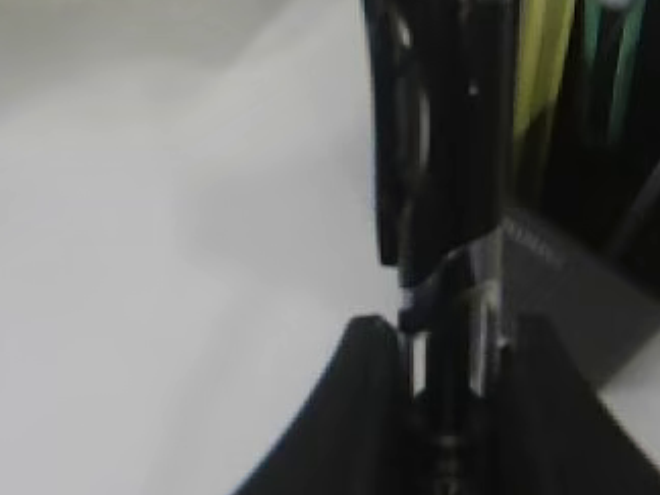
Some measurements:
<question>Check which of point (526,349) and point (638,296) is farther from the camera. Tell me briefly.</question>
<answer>It's point (638,296).</answer>
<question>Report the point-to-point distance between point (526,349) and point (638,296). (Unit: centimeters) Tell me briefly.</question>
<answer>It's about 9.4 centimetres.</answer>
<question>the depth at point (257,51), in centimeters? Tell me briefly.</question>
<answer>It's about 32.3 centimetres away.</answer>
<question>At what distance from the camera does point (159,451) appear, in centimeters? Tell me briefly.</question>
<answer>Estimated at 29.0 centimetres.</answer>
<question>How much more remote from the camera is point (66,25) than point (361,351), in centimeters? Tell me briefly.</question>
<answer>Roughly 22.2 centimetres farther from the camera.</answer>
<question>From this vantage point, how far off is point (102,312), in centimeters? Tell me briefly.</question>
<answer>It's about 30.4 centimetres away.</answer>
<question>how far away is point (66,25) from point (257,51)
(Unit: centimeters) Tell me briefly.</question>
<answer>Straight line: 6.3 centimetres.</answer>
